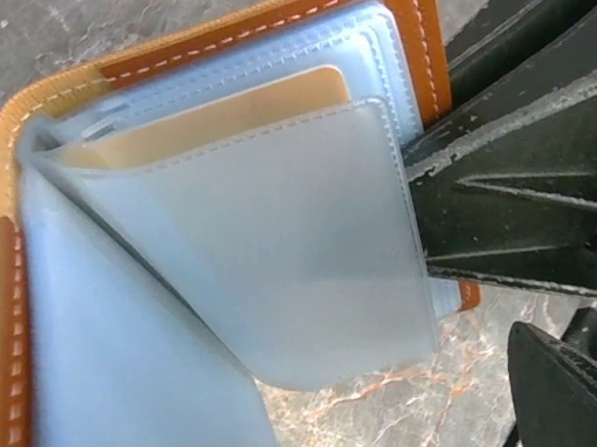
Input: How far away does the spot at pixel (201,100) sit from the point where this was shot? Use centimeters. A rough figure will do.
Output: The camera is 10 cm from the spot at pixel (201,100).
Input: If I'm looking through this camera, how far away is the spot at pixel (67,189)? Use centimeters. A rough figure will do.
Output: Around 11 cm.
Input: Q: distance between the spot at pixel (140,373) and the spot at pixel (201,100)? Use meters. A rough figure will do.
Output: About 0.05 m.
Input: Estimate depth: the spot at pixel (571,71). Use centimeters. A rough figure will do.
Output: Maybe 10 cm.
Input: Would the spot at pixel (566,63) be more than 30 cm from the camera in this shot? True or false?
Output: false
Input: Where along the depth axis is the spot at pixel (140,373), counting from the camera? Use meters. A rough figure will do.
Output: Approximately 0.10 m.
